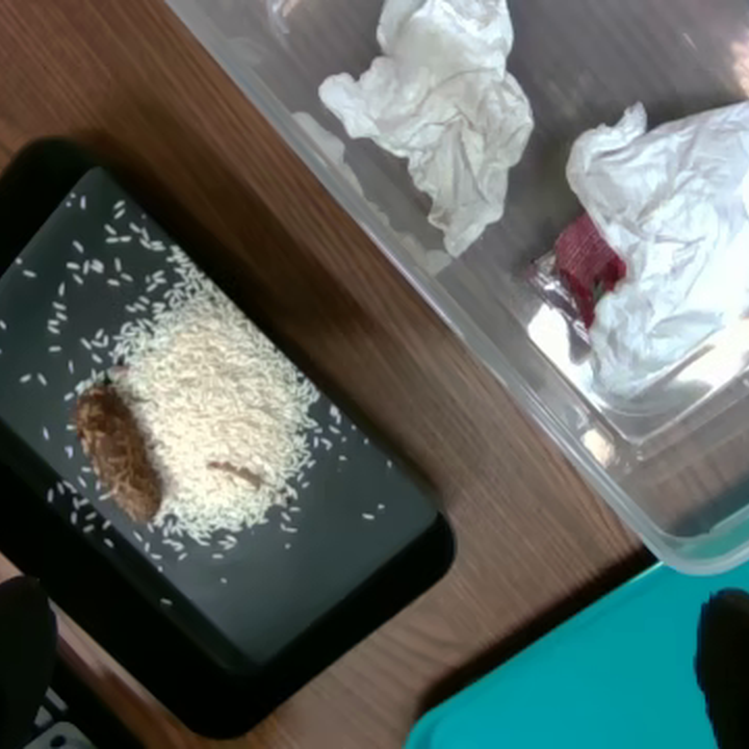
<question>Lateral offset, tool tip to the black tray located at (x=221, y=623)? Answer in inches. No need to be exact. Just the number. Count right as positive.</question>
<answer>-4</answer>
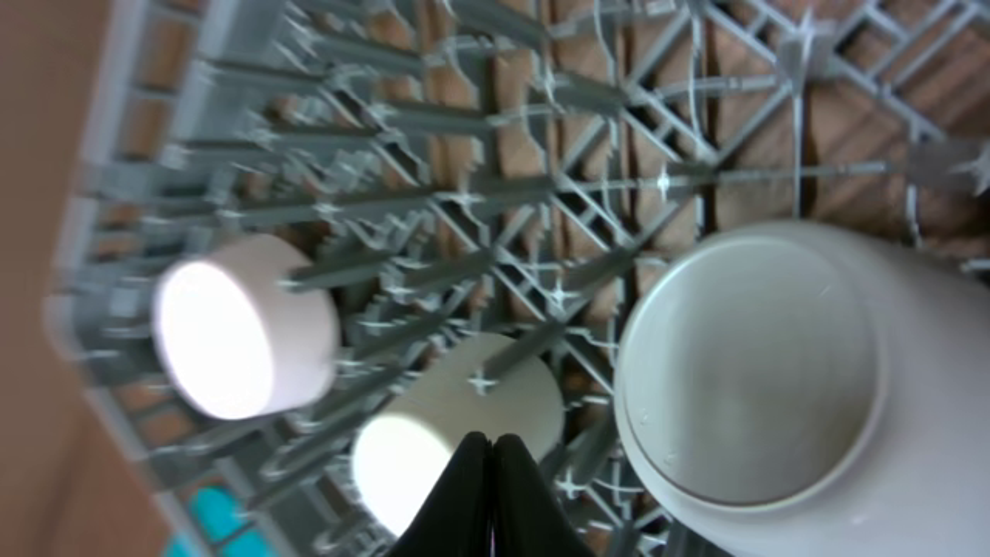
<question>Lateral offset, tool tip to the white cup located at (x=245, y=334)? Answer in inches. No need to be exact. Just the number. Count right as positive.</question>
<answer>-5</answer>
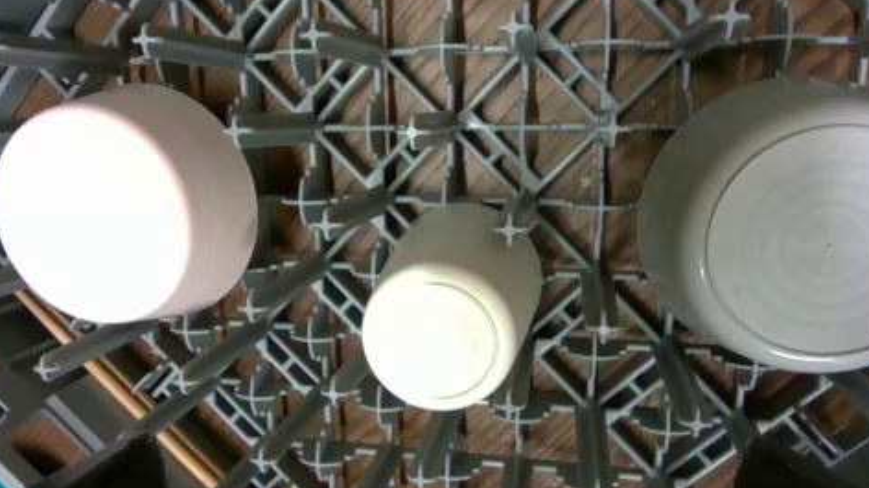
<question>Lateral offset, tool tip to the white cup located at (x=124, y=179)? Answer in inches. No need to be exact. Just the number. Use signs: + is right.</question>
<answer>-5</answer>
